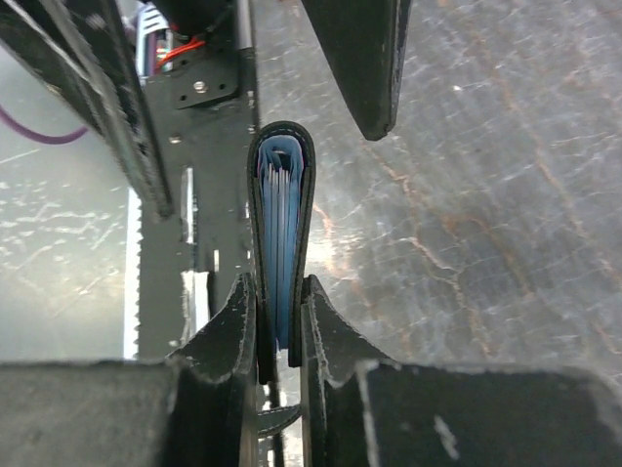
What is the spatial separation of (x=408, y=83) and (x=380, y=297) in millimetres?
171

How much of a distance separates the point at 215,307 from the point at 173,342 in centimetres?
4.4

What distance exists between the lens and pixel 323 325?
0.10 m

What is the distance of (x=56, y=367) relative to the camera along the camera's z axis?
0.107 feet

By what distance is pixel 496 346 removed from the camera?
274 mm

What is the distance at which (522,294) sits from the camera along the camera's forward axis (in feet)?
0.91

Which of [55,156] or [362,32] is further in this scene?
[55,156]

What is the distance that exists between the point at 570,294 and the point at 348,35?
221 millimetres

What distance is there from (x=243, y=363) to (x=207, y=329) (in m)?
0.02

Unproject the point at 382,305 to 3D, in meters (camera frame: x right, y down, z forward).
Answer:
(0.050, 0.050, 0.300)

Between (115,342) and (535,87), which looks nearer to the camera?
(535,87)

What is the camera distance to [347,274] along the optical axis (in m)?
0.31

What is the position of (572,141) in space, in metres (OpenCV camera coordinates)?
(0.176, -0.062, 0.294)

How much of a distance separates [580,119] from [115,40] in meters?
0.31

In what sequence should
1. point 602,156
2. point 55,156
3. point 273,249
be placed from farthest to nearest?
point 55,156 → point 602,156 → point 273,249

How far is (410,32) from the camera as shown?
0.35 meters

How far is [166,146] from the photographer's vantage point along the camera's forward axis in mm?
384

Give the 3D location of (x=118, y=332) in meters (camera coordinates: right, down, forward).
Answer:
(-0.164, 0.084, 0.349)

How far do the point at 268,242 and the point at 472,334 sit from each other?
20.4 centimetres

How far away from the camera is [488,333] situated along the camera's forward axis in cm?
27.7

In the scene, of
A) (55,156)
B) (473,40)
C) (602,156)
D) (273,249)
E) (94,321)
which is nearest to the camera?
(273,249)

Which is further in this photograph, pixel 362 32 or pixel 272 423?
pixel 272 423

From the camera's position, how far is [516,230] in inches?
11.38
